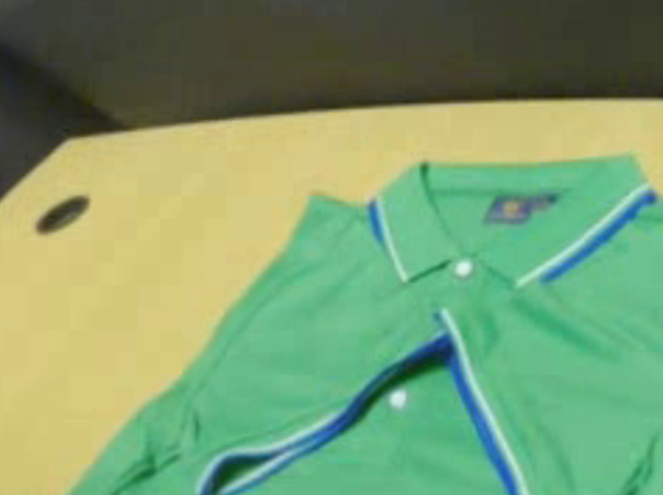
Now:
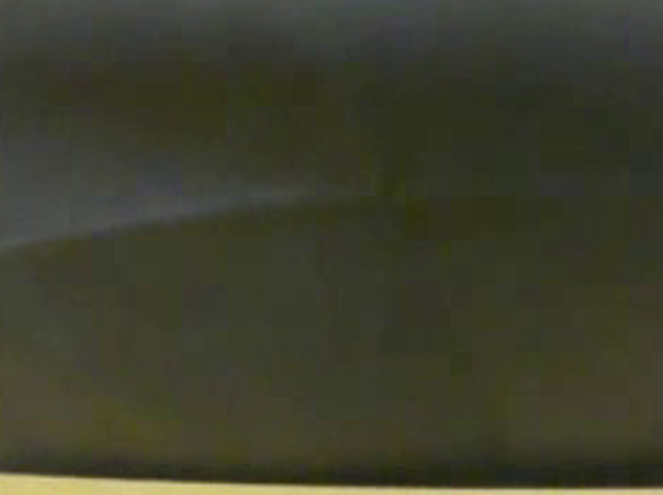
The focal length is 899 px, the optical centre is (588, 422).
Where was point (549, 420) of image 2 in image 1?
out of view
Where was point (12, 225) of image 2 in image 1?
out of view
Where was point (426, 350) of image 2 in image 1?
out of view
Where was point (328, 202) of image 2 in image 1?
out of view
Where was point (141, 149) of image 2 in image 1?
out of view
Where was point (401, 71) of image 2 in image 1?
out of view
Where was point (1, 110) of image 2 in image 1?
out of view
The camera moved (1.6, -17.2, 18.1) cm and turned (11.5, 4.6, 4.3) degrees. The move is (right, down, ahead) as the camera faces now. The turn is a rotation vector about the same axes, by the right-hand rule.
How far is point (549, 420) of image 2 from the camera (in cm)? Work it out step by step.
Match in image 1: out of view, so can't triangulate
Estimated depth ~ 44.7 cm
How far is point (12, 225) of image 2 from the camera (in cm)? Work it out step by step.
Match in image 1: out of view, so can't triangulate
Estimated depth ~ 41.1 cm
